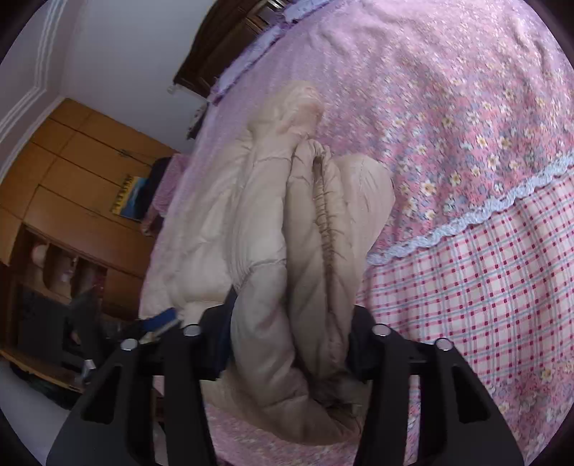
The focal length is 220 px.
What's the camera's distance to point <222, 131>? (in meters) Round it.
0.74 m

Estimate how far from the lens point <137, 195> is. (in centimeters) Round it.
171 cm

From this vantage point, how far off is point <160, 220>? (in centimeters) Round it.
194 cm

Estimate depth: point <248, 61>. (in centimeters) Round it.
114 cm

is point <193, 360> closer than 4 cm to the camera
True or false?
false

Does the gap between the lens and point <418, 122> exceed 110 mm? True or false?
true

